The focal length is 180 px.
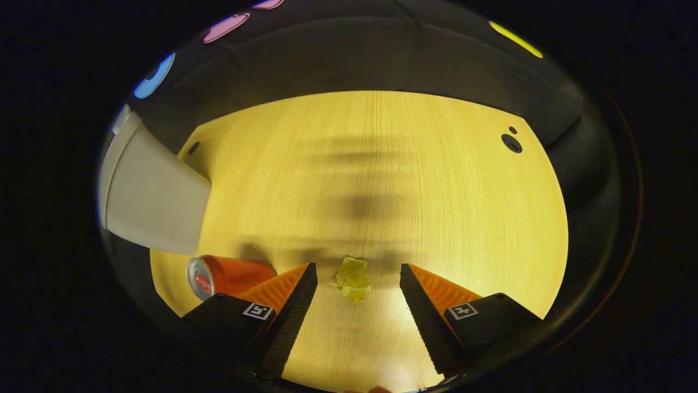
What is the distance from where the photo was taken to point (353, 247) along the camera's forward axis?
0.217 m

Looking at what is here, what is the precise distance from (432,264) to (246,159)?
15.16 inches

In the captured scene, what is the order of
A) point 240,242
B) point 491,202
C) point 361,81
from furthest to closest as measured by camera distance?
point 361,81 > point 240,242 > point 491,202

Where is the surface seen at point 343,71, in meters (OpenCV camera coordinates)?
(-0.014, -0.311, 0.277)

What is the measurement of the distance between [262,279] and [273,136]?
0.987 feet

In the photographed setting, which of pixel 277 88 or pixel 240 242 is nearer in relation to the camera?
pixel 240 242

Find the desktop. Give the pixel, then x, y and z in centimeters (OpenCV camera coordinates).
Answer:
(381, 180), at (4.6, -3.3, 24.4)

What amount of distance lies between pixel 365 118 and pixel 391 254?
267 millimetres

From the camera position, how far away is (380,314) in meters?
0.178

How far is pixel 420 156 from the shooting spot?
0.818 feet

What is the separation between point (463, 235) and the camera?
197 mm

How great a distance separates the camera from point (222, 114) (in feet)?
1.203

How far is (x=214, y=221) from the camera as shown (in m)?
0.270

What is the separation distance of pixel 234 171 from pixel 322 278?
291 mm

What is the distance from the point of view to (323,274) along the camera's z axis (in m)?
0.209

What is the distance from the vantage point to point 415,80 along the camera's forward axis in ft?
0.906

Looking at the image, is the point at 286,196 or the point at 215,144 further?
the point at 215,144

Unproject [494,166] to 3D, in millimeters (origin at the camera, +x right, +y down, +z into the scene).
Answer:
(249, -68, 222)
